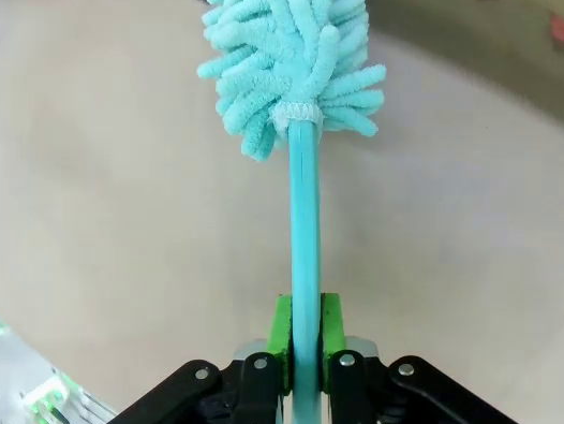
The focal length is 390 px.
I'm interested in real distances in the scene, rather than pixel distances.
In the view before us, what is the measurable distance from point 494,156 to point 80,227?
0.353m

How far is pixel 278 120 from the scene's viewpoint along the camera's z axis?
12.4 cm

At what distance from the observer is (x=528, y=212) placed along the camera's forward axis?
24.6 cm

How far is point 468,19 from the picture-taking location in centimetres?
24.3

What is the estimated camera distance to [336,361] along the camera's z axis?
10.4cm

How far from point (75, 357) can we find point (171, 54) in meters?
0.313

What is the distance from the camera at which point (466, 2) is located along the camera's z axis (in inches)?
9.50

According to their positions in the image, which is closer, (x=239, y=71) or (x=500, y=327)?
(x=239, y=71)

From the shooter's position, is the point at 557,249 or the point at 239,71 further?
the point at 557,249

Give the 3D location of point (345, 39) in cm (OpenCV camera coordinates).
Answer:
(2.3, -6.1, 12.6)

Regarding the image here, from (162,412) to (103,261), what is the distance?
27.1 centimetres

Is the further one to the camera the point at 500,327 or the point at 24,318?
the point at 24,318

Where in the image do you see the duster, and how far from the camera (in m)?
(290, 34), 0.119 m

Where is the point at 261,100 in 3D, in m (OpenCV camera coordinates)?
(-0.007, -0.037, 0.124)

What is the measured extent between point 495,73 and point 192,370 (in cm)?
27.3

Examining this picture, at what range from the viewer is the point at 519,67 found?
0.237 metres

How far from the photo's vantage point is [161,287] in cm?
31.3

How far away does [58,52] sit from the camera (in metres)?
0.316
